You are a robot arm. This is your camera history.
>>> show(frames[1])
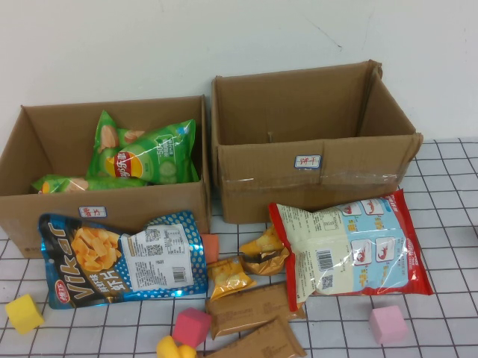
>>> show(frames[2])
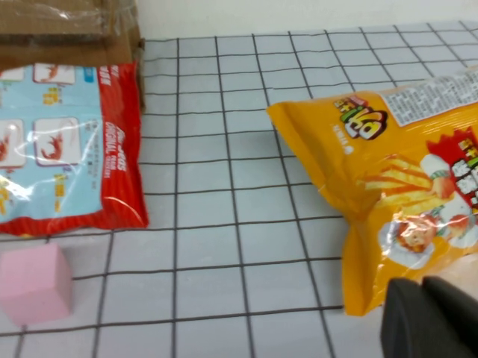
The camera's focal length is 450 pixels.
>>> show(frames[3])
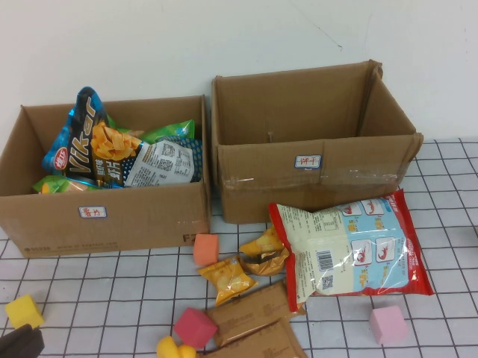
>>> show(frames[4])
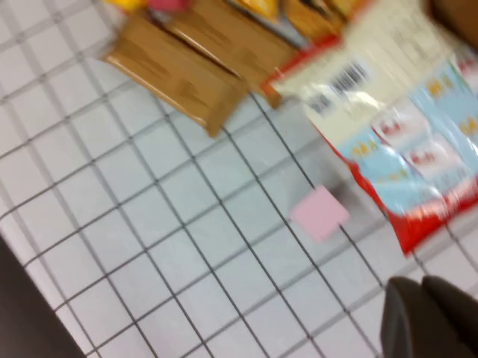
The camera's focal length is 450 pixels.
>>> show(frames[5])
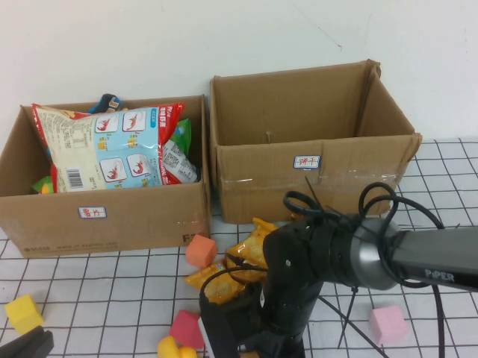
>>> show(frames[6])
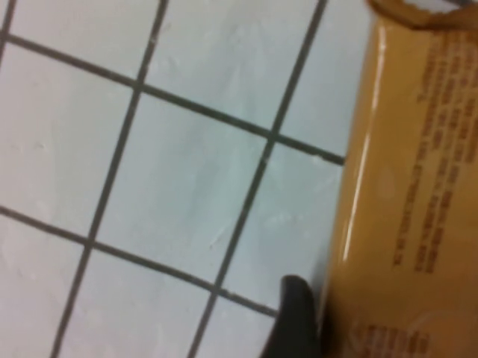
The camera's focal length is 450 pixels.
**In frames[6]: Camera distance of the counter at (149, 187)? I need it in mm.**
135 millimeters

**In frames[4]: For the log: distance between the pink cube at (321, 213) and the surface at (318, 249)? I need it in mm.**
47 millimeters

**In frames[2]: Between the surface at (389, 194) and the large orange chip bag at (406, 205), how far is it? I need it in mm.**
12 millimeters

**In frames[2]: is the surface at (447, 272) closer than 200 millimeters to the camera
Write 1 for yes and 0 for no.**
0

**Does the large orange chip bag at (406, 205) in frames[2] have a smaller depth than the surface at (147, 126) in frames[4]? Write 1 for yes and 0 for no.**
1

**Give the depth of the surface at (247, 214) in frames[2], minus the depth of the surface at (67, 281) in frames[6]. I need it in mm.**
230 millimeters

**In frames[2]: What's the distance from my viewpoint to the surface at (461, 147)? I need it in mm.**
307 millimeters

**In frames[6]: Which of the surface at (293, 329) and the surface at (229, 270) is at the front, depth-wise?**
the surface at (293, 329)

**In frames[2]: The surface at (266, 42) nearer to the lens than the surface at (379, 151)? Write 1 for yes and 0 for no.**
0

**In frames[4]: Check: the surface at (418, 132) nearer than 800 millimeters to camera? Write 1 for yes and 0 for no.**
1

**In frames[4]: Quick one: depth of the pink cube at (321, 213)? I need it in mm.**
380 millimeters

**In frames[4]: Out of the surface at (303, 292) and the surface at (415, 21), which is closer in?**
the surface at (415, 21)

